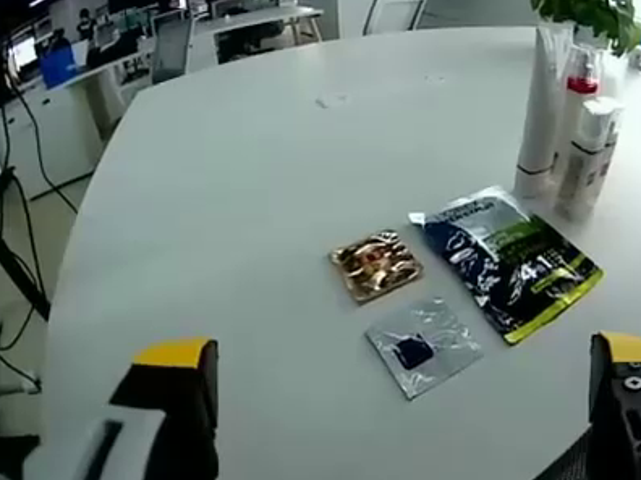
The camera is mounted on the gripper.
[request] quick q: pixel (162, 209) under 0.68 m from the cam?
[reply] Yes.
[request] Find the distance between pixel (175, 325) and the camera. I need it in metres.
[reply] 0.271 m.
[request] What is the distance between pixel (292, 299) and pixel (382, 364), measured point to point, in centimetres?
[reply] 9.2 cm.
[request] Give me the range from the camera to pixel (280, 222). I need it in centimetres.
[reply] 35.1 cm.
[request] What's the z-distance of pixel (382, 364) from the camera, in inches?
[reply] 8.8 in.
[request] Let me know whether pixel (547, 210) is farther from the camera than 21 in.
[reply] No.
